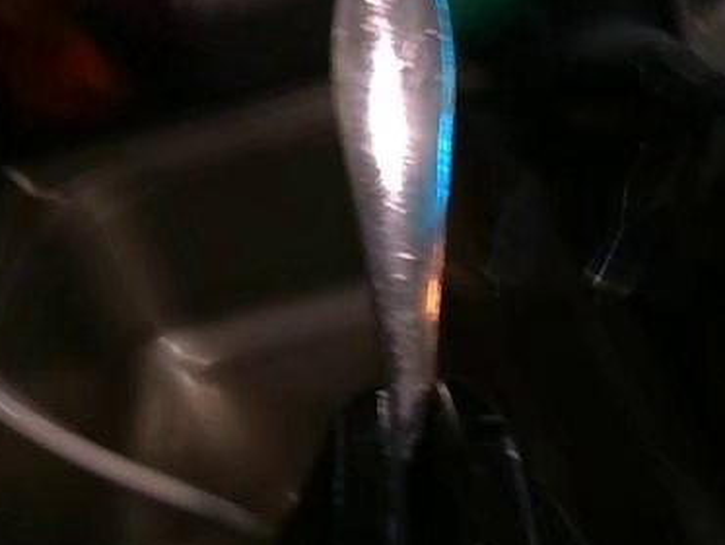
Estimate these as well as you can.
From the viewpoint of this photo, the silver spoon at pixel (389, 94) is 11 cm away.
Between the spot at (348, 57) and the spot at (378, 483), the greater distance from the camera belongs to the spot at (348, 57).
From the lens, the spot at (378, 409) is about 9 cm away.
Seen from the camera, the spot at (362, 90) lies at a depth of 11 cm.
Comparing how far the spot at (378, 522) and the spot at (449, 121) are from the camera, the nearer is the spot at (378, 522).
The camera's distance to the spot at (541, 538) comes out to 7 cm.
Going straight from the spot at (378, 409) to the silver spoon at pixel (389, 94) covers 4 cm.
